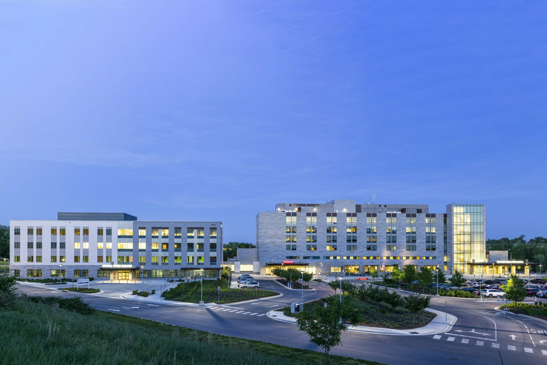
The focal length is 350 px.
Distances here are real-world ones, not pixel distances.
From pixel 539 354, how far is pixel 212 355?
2606cm

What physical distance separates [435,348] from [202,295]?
112 ft

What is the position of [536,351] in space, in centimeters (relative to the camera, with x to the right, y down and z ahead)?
(2012, 1295, 2694)

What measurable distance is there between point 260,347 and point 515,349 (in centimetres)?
2001

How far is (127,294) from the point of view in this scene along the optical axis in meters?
62.2

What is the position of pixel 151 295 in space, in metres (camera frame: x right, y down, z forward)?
(-21.18, 19.53, 60.88)

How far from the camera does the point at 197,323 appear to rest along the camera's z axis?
3553 cm

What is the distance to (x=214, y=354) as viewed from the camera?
557 inches

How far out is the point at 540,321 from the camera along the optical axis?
4041 cm

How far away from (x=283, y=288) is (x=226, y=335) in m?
42.9

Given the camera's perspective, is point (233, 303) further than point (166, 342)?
Yes

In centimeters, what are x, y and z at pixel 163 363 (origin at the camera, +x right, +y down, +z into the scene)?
(-367, 604, 1177)

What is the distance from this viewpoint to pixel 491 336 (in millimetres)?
31547

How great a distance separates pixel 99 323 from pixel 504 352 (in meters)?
28.2

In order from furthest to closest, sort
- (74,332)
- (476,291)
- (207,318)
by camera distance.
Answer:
1. (476,291)
2. (207,318)
3. (74,332)

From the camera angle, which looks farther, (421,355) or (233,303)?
(233,303)

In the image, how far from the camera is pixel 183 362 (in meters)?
12.1

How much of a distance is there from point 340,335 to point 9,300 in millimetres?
22822

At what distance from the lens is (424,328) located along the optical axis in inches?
1364

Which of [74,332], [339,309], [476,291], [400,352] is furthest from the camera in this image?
[476,291]

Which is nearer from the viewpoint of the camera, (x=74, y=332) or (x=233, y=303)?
(x=74, y=332)

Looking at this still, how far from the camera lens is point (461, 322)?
38281 millimetres

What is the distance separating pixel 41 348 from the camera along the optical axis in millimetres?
9148
